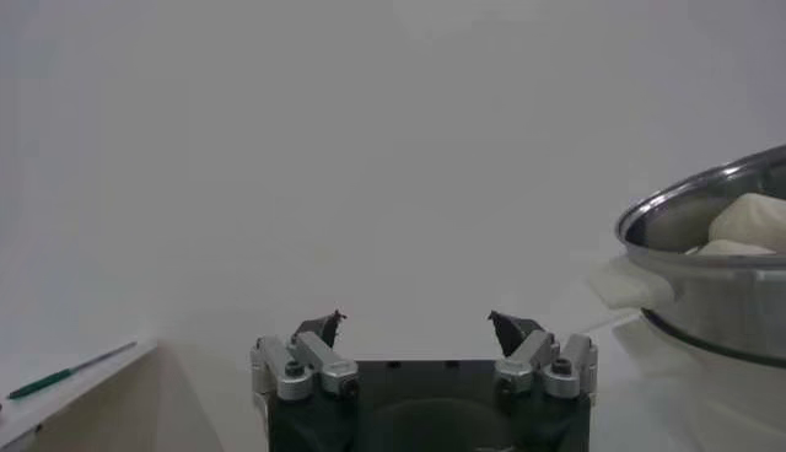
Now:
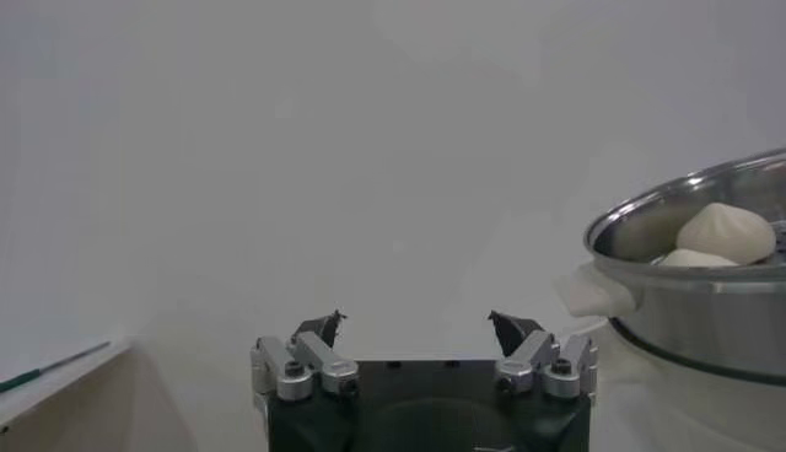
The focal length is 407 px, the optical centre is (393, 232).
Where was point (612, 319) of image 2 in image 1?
[646, 312]
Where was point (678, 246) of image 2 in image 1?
[715, 236]
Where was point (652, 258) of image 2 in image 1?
[683, 250]
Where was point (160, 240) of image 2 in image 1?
[184, 240]
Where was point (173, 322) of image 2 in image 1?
[198, 321]
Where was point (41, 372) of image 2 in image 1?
[70, 372]
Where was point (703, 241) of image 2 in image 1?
[740, 231]
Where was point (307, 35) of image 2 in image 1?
[326, 34]
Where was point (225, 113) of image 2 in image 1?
[246, 114]
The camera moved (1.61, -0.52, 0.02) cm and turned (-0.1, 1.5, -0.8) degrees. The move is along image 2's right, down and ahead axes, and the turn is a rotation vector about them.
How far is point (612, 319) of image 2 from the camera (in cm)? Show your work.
In image 1: (646, 312)
Lens distortion: small
Without the rotation = (646, 312) rotated by (0.1, -1.5, 0.8) degrees = (630, 313)
Parallax in x = 630 - 612 = 18 px
Pixels from centre = 630 - 393 = 237 px
Depth = (focal length * move right - pixels from centre * move ahead) / parallax = (407 * 1.61 - 237 * 0.02) / 18 = (655.27 - 4.74) / 18 = 650.53 / 18 = 36.1 cm
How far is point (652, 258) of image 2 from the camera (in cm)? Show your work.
In image 1: (683, 250)
Lens distortion: small
Without the rotation = (683, 250) rotated by (0.1, -1.5, 0.8) degrees = (667, 253)
Parallax in x = 667 - 652 = 15 px
Pixels from centre = 667 - 393 = 274 px
Depth = (focal length * move right - pixels from centre * move ahead) / parallax = (407 * 1.61 - 274 * 0.02) / 15 = (655.27 - 5.48) / 15 = 649.79 / 15 = 43.3 cm
